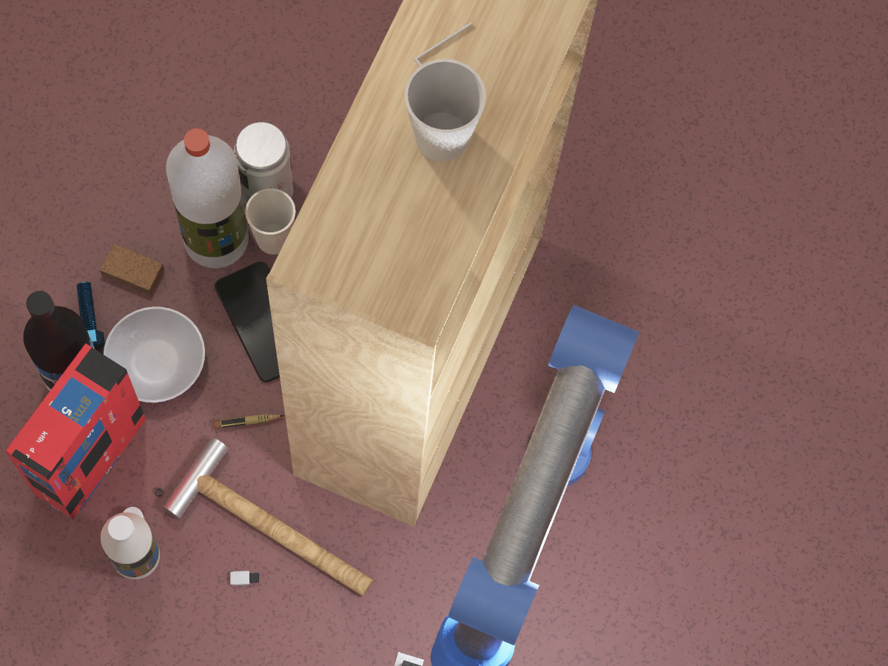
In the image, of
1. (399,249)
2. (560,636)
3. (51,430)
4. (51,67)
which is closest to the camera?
(399,249)

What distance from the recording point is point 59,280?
97.92 inches

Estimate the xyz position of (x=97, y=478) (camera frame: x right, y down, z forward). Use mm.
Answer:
(-442, 185, 2374)

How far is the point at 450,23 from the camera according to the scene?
1830mm

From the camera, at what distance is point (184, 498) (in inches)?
93.34

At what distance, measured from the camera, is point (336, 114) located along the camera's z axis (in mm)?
2583

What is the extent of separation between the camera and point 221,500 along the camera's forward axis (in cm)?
237.4

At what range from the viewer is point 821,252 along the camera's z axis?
2.54 meters

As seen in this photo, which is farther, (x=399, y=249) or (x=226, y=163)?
(x=226, y=163)

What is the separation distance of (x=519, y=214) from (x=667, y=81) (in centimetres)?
56.4

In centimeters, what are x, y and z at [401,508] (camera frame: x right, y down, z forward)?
(-5.3, 22.1, 233.6)

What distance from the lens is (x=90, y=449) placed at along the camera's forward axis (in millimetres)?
2278

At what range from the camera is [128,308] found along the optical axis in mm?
2478

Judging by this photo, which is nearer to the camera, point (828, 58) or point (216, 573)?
point (216, 573)

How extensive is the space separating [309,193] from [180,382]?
28.91 inches

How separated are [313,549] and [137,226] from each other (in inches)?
20.17

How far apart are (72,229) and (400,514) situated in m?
0.60
